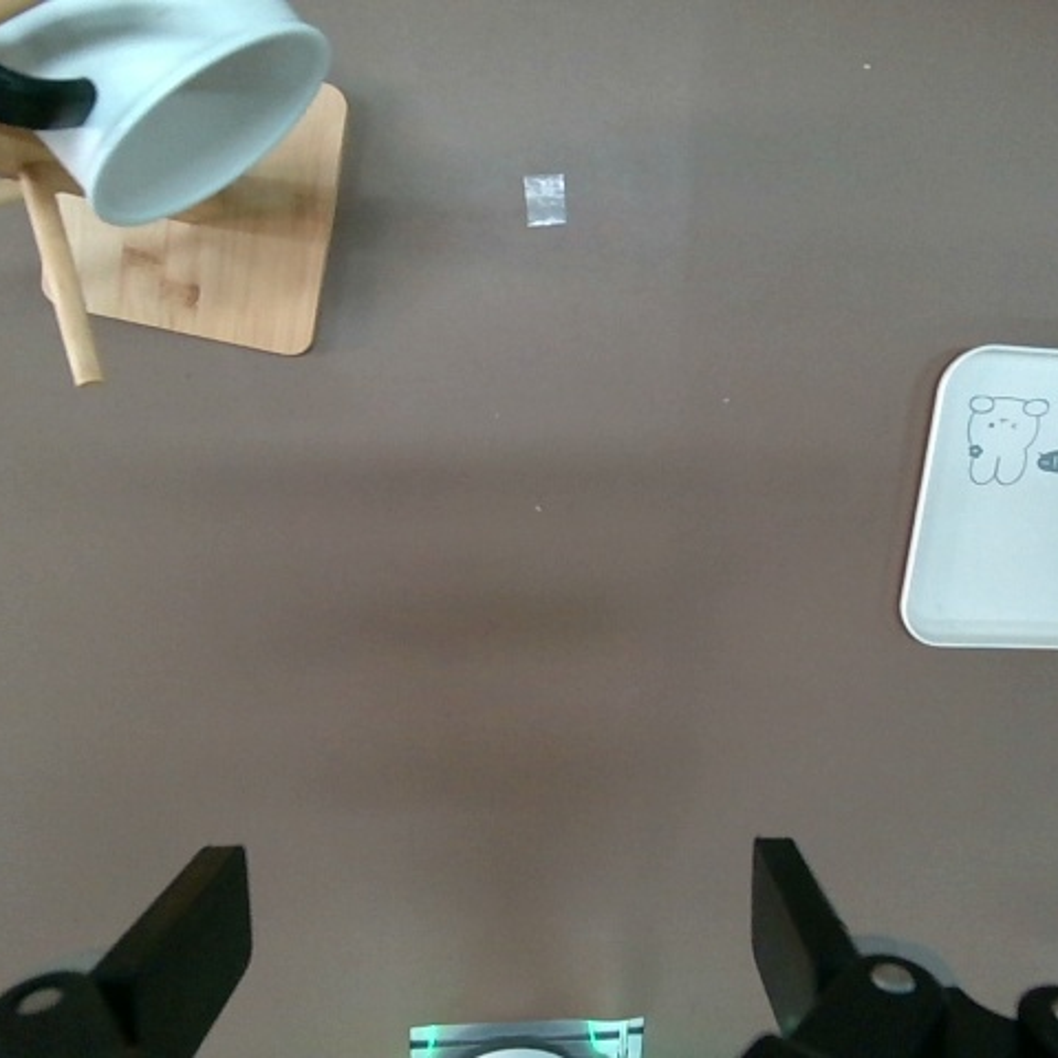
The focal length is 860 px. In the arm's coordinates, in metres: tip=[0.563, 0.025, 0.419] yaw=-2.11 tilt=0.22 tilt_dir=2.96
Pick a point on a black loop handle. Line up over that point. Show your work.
Black loop handle: pixel (20, 100)
Spot straight below the gripper: (495, 451)
Offset right in the image: about -0.121 m
Offset up in the image: about 0.155 m
Image right, in the arm's axes = (cos(yaw), sin(yaw)) = (cos(-2.11), sin(-2.11)) = (-0.513, -0.858)
Image up, in the arm's axes = (-sin(yaw), cos(yaw)) = (0.858, -0.513)
Move = offset right * image right + offset up * image up = -0.121 * (-0.513, -0.858) + 0.155 * (0.858, -0.513) = (0.195, 0.024) m
Target = tip + move = (0.563, 0.025) + (0.195, 0.024) = (0.758, 0.049) m
Length of the move = sqrt(0.195^2 + 0.024^2) = 0.196 m
Already lined up (within 0.02 m)? 0.196 >= 0.02, so no
